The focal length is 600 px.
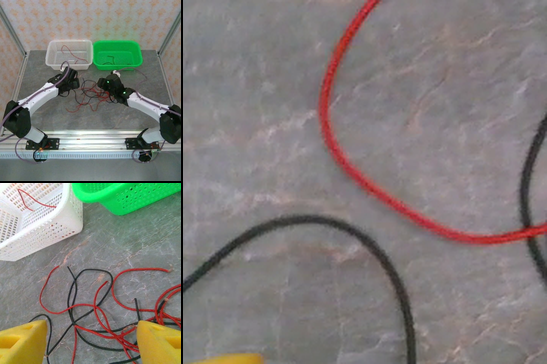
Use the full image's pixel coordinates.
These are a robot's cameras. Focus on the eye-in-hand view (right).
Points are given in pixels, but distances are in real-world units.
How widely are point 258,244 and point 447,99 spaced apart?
0.09m

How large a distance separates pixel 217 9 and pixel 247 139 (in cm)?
5.2

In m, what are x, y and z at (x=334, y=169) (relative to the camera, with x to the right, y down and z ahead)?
(-0.011, -0.005, 0.226)

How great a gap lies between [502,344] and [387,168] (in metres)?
0.08

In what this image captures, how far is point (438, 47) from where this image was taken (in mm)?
234

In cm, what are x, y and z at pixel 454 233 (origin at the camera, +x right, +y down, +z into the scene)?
(3.4, 1.9, 22.3)

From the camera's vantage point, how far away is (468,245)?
8.86 inches

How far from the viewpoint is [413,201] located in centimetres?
22.6

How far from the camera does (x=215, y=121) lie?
0.23 meters

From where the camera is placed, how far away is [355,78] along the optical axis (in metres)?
0.23

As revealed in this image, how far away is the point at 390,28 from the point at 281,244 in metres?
0.09

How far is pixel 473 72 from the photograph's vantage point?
234mm

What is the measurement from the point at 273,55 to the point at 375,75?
39mm

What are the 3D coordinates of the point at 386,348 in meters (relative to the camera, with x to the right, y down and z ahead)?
(0.008, 0.060, 0.219)

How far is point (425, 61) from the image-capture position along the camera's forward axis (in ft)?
0.77

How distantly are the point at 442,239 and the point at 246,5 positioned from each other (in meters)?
0.12

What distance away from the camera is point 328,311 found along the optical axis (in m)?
0.22

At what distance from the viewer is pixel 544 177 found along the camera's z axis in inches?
9.05
